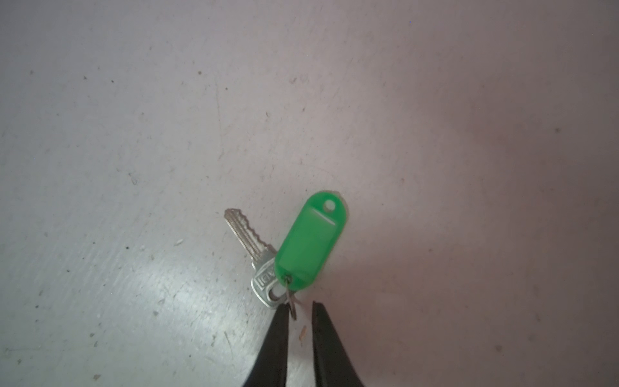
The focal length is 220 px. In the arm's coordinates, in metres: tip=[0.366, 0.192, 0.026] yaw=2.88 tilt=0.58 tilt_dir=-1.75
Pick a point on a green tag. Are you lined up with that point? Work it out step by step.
Green tag: at (309, 245)
Going straight down, the gripper lands at: (302, 302)
Error right in the picture ~ 0.004 m
Error up in the picture ~ 0.028 m
Picture right, in the arm's axes = (cos(yaw), sin(yaw)) = (cos(2.88), sin(2.88)) = (-0.966, 0.259)
Picture up, in the arm's axes = (-sin(yaw), cos(yaw)) = (-0.259, -0.966)
Move = error right * picture right + error up * picture up = 0.004 * (-0.966, 0.259) + 0.028 * (-0.259, -0.966) = (-0.011, -0.026) m
Target = tip + move = (0.366, 0.192) + (-0.011, -0.026) = (0.355, 0.166) m
Distance to move = sqrt((-0.011)**2 + (-0.026)**2) = 0.028 m
Lined up (within 0.02 m)? 0.028 >= 0.02, so no
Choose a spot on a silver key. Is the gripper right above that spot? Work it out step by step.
Silver key: at (249, 237)
Going straight down, the gripper lands at: (302, 302)
Error right in the picture ~ -0.029 m
Error up in the picture ~ 0.031 m
Picture right, in the arm's axes = (cos(yaw), sin(yaw)) = (cos(2.88), sin(2.88)) = (-0.966, 0.259)
Picture up, in the arm's axes = (-sin(yaw), cos(yaw)) = (-0.259, -0.966)
Move = error right * picture right + error up * picture up = -0.029 * (-0.966, 0.259) + 0.031 * (-0.259, -0.966) = (0.020, -0.037) m
Target = tip + move = (0.366, 0.192) + (0.020, -0.037) = (0.386, 0.155) m
Distance to move = sqrt(0.020**2 + (-0.037)**2) = 0.042 m
Lined up (within 0.02 m)? 0.042 >= 0.02, so no
